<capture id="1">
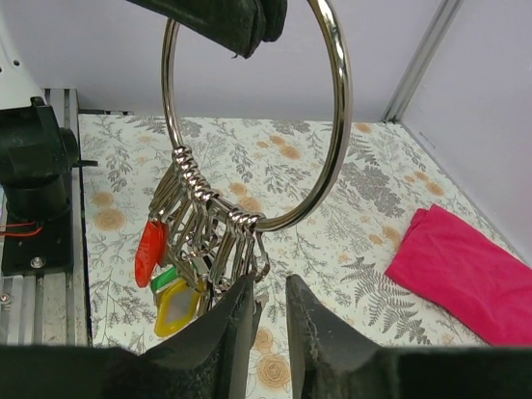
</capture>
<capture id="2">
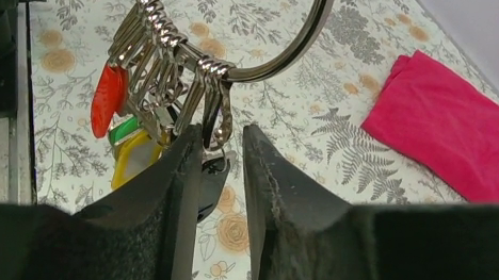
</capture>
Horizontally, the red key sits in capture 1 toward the left.
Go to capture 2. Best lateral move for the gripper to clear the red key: right.
